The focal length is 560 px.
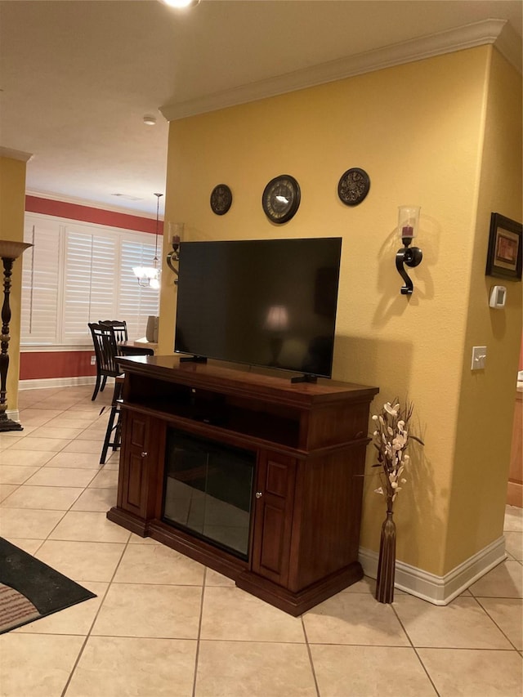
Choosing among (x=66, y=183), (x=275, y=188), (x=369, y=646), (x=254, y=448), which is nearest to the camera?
(x=369, y=646)

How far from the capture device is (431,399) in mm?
2598

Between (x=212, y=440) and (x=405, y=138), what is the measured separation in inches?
69.5

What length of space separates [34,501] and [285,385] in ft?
6.43

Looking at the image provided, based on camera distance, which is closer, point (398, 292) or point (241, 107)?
point (398, 292)

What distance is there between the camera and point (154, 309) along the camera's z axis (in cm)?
857

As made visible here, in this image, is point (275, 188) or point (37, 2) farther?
point (275, 188)

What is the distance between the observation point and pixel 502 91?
2.55 metres

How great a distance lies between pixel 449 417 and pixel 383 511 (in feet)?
1.99

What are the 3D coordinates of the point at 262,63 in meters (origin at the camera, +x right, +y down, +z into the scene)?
(0.01, -1.49, 2.90)

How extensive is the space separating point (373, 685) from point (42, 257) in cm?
655

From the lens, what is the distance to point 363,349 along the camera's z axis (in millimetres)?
2836

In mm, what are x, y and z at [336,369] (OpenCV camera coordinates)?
(395, 112, 2936)

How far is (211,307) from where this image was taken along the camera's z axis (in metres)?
3.08

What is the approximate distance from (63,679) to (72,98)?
3276 millimetres

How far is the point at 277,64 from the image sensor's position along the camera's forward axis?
291 centimetres

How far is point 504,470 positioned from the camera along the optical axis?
3.04m

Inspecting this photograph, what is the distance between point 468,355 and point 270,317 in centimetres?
96

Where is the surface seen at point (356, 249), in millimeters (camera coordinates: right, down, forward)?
(488, -507, 2852)

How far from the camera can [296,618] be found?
2.36 meters

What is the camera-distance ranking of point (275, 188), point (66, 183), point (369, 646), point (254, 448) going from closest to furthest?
point (369, 646) → point (254, 448) → point (275, 188) → point (66, 183)

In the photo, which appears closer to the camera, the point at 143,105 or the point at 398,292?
the point at 398,292

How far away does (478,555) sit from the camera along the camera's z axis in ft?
9.37
